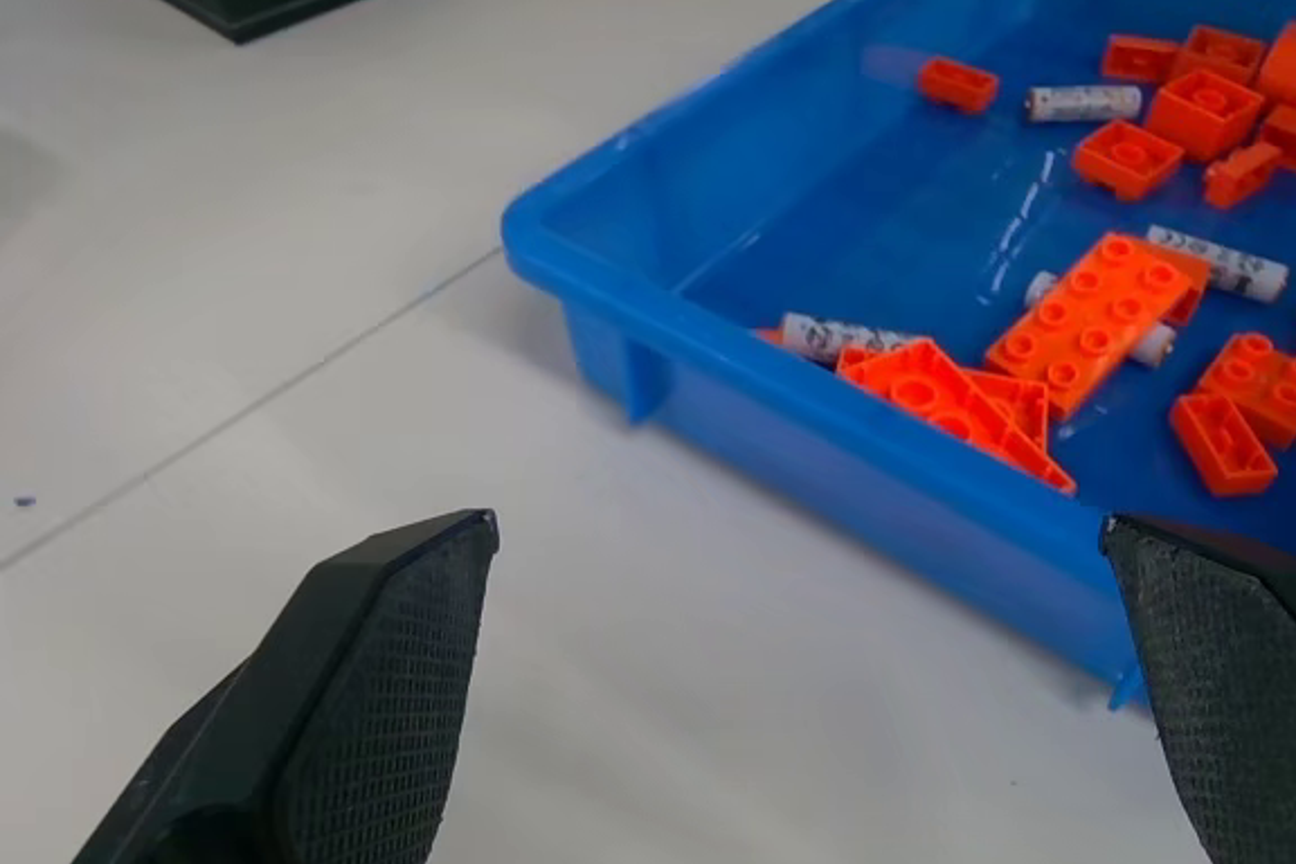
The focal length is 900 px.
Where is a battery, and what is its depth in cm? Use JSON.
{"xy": [1092, 100], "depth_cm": 33.9}
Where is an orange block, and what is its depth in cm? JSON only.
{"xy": [1222, 446], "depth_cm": 22.9}
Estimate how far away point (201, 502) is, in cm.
23.4
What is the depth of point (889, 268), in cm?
29.2
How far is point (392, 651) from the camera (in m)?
0.074
